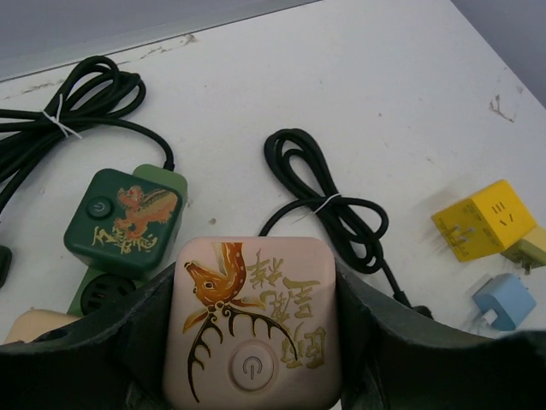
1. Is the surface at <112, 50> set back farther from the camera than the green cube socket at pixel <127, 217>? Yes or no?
Yes.
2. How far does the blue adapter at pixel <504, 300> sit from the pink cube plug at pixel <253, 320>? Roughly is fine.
0.33 metres.
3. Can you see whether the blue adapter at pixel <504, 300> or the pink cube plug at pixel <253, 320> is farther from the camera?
The blue adapter.
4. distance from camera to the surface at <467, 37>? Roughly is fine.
0.52 metres.
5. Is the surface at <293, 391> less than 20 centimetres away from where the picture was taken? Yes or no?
Yes.
